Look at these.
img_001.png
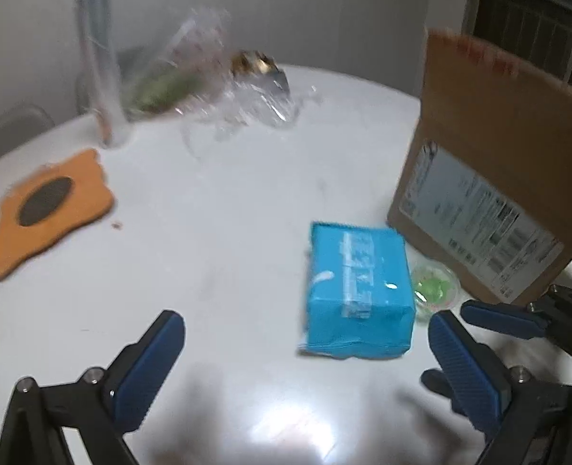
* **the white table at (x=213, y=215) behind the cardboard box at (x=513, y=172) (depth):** 13.1 cm
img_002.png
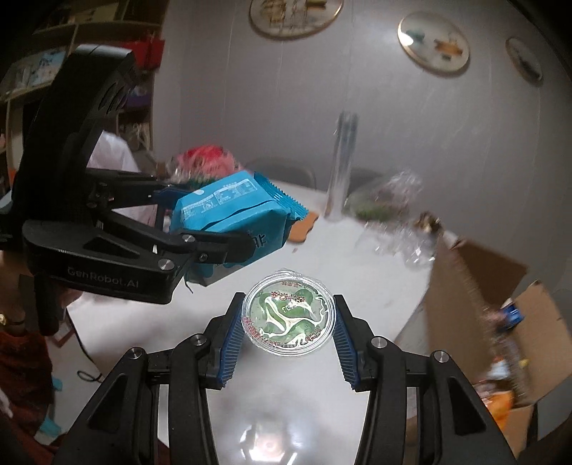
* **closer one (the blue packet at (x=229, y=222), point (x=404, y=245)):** the blue packet at (x=229, y=222)
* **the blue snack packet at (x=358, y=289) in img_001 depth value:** 16.7 cm
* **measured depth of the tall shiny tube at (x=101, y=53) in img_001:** 28.1 cm
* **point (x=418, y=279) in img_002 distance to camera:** 41.0 cm
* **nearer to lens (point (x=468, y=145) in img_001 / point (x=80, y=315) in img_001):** point (x=468, y=145) in img_001
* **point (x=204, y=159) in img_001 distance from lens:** 34.3 cm
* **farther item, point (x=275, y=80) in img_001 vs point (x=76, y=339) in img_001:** point (x=275, y=80) in img_001
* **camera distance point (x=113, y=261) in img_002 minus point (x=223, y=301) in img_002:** -26.1 cm
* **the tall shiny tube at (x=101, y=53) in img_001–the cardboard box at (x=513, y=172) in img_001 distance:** 46.8 cm
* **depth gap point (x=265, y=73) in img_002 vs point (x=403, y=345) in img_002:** 80.3 cm
